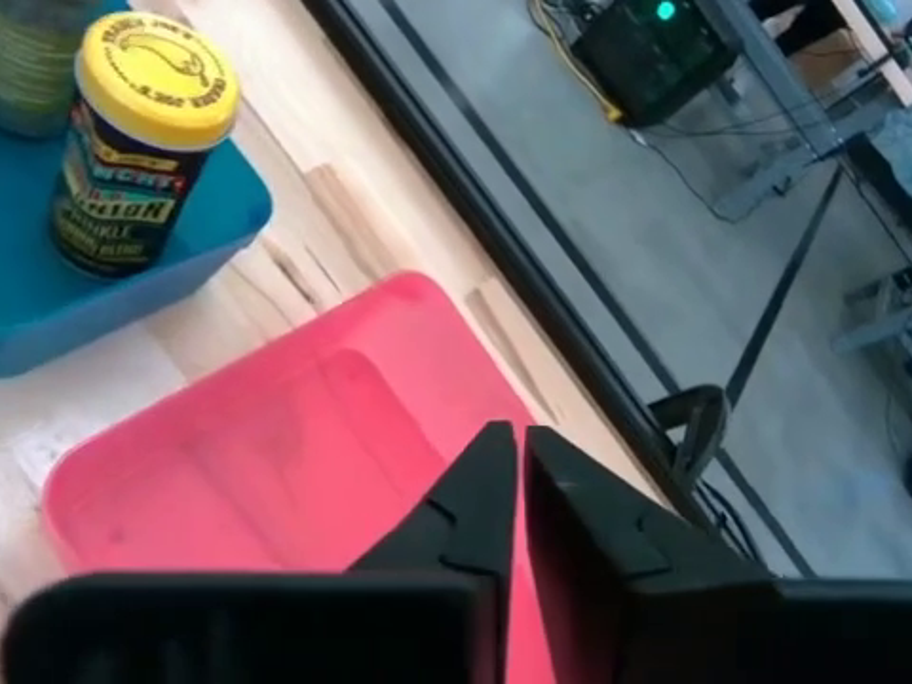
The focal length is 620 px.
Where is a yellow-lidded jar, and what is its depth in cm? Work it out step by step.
Position in the image: (152, 114)
Edge pixels: (69, 135), (206, 158)
Apparent size = √((206 - 69)² + (158 - 135)²) = 139 px
Actual size ≈ 4.7 cm
Distance = focal length × actual size / apparent size = 620 × 4.7 / 139 = 21.0 cm
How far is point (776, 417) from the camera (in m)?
2.40
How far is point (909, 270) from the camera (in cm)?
321.3
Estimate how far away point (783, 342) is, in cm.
270.7
